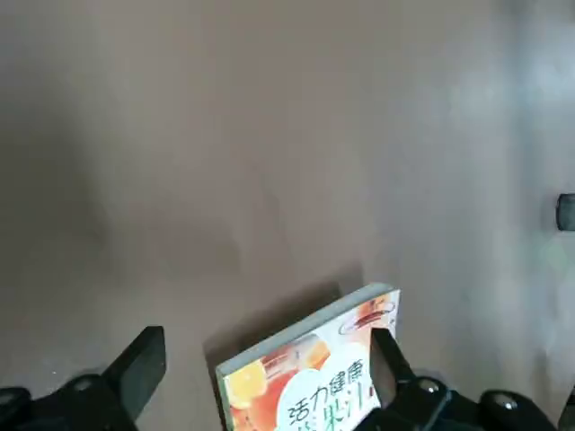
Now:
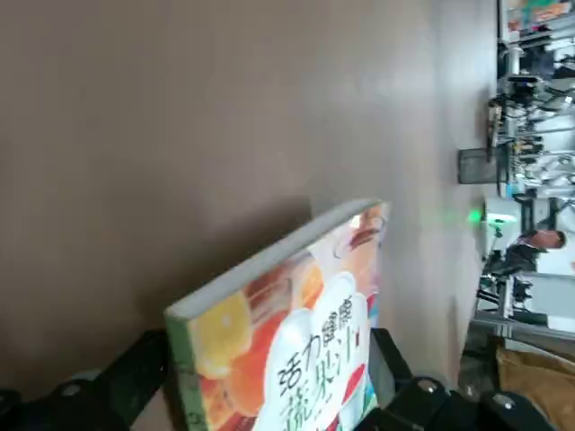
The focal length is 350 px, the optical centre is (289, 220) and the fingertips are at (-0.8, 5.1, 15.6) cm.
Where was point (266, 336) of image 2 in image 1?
[278, 386]
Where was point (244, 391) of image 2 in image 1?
[261, 418]
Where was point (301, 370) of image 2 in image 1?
[309, 410]
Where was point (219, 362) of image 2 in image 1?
[243, 399]
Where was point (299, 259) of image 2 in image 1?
[305, 338]
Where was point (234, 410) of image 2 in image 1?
[253, 428]
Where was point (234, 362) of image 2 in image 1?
[254, 400]
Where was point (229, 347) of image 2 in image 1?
[249, 392]
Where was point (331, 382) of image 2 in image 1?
[340, 421]
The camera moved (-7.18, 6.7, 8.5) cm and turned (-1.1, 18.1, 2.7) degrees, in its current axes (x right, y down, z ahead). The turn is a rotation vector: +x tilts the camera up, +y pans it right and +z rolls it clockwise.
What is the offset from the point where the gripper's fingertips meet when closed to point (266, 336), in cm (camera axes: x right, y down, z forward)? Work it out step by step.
Same point in image 1: (278, 386)
Lens distortion: small
With the camera's turn undone = (278, 386) rotated by (1.1, -18.1, -2.7) degrees = (171, 390)
Disparity in x = 171 - 266 = -95 px
Pixels from centre = 171 - 289 = -118 px
Depth = (focal length · move right - pixels from centre · move ahead) / disparity = (350 · (-7.18) - (-118) · 8.5) / (-95) = (-2513 - (-1003)) / (-95) = -1510 / (-95) = 15.9 cm
Right of the camera = (x - centre x) · depth / focal length = (266 - 289) · 15.9 / 350 = -1.0 cm
Down from the camera = (y - centre y) · depth / focal length = (336 - 220) · 15.9 / 350 = 5.3 cm
Offset = (right, down, depth) - fingertips = (-1.0, 5.3, 15.9) - (-0.8, 5.1, 15.6) = (-0.2, 0.2, 0.3) cm
Would the fingertips close on that exact spot? yes
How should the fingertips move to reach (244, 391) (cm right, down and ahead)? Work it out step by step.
Same point in image 1: (261, 418)
Lens distortion: small
With the camera's turn undone = (261, 418) rotated by (1.1, -18.1, -2.7) degrees = (154, 427)
Disparity in x = 154 - 244 = -90 px
Pixels from centre = 154 - 289 = -135 px
Depth = (focal length · move right - pixels from centre · move ahead) / disparity = (350 · (-7.18) - (-135) · 8.5) / (-90) = (-2513 - (-1147.5)) / (-90) = -1365.5 / (-90) = 15.2 cm
Right of the camera = (x - centre x) · depth / focal length = (244 - 289) · 15.2 / 350 = -2.0 cm
Down from the camera = (y - centre y) · depth / focal length = (391 - 220) · 15.2 / 350 = 7.4 cm
Offset = (right, down, depth) - fingertips = (-2.0, 7.4, 15.2) - (-0.8, 5.1, 15.6) = (-1.2, 2.3, -0.4) cm
Would the fingertips close on that exact spot? no
